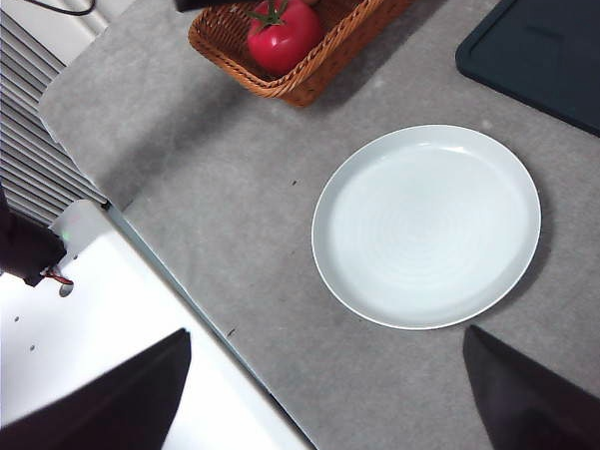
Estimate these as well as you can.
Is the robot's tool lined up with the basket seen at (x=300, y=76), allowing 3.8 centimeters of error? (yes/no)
no

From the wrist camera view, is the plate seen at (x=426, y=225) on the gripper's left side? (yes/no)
no

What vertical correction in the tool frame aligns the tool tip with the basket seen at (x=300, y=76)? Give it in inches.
up: 2.2 inches

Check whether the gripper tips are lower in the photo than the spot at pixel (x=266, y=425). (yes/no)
no

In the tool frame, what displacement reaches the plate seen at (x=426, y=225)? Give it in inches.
right: 3.3 inches, down: 2.3 inches, forward: 10.0 inches

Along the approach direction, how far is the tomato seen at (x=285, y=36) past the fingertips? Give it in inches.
15.2 inches

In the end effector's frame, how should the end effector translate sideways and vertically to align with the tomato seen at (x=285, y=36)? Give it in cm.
left: 4.2 centimeters, up: 9.2 centimeters

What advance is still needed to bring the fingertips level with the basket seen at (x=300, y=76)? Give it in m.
0.348 meters

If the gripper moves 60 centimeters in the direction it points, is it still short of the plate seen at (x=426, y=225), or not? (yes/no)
no

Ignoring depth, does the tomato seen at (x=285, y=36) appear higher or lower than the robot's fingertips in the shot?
higher

